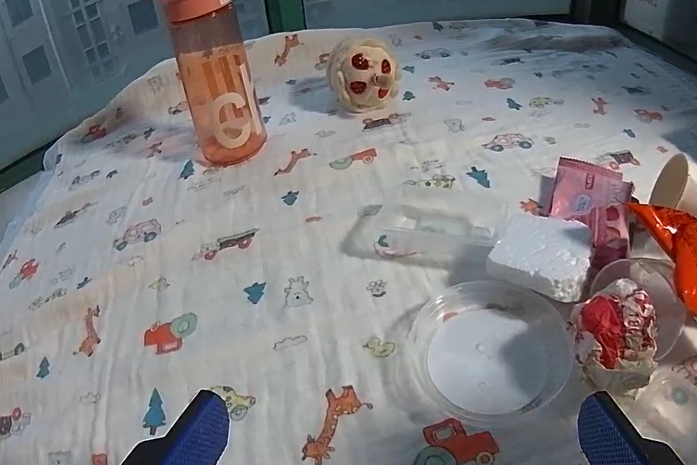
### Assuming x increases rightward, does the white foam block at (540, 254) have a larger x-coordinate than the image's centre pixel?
Yes

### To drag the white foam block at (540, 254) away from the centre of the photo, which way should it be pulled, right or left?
Right

